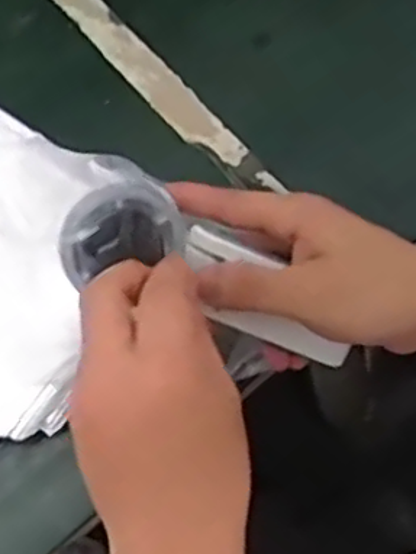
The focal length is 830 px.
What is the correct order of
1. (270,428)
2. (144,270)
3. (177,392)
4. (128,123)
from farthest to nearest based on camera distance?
(270,428)
(128,123)
(144,270)
(177,392)

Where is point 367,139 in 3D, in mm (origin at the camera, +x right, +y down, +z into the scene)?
(112, -97, 585)

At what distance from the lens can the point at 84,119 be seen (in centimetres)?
56.3

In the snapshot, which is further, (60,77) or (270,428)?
(270,428)

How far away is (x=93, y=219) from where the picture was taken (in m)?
0.384

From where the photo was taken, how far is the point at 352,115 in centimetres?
57.5

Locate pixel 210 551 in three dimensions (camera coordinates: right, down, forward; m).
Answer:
(0.001, 0.109, 0.348)

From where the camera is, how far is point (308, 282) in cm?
39.5

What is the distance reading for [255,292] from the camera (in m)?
0.403

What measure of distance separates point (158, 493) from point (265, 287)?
0.361 feet

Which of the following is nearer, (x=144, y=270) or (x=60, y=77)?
(x=144, y=270)

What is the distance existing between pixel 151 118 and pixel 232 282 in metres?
0.195

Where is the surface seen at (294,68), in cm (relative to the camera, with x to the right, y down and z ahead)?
(6.3, -14.9, 58.8)

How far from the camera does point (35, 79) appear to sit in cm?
56.5

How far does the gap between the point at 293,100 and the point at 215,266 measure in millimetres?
248

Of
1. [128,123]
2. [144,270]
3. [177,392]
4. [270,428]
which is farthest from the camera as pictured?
[270,428]

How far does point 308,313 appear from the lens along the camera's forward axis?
400mm

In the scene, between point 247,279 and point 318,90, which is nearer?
point 247,279

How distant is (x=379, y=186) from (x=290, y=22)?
0.140 metres

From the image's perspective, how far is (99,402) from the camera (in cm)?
33.8

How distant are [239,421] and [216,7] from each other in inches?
14.72

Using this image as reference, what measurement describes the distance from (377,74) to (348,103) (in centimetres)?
4.8

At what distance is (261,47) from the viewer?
603 mm
